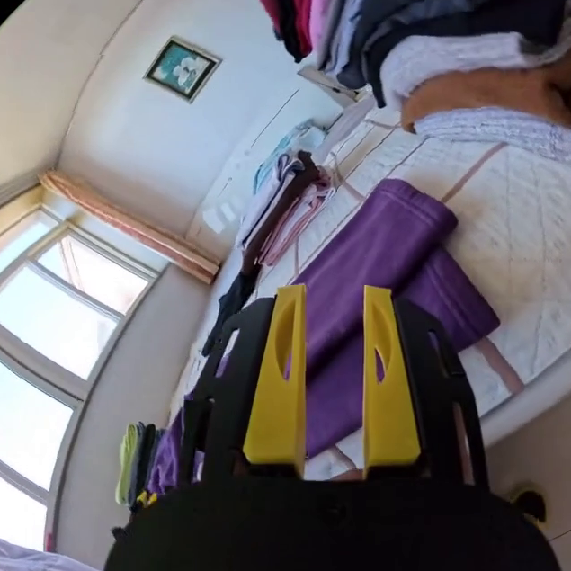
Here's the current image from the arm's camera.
> Can you tell how much farther the camera is from the point at [202, 273] than from the point at [468, 117] in m?
2.18 m
> Estimate depth: the point at [152, 141]. (Unit: m)
2.04 m
> What's the range from the camera to the point at [149, 131] in m?
1.99 m
> Using depth, how far is the point at [202, 273] from the point at [468, 117] in m?
2.38 m
> the camera and the point at [257, 238] less than 0.45 m apart? Return a boolean.
False
> how far away is the point at [275, 134] from the camera in this shot
(Unit: m)
1.99 m
> Not the pixel distance, the real one: how far is the point at [257, 238] from the point at [152, 141] in m?
2.22 m
> what is distance of the point at [291, 449] to the camera
(Unit: m)
0.06 m
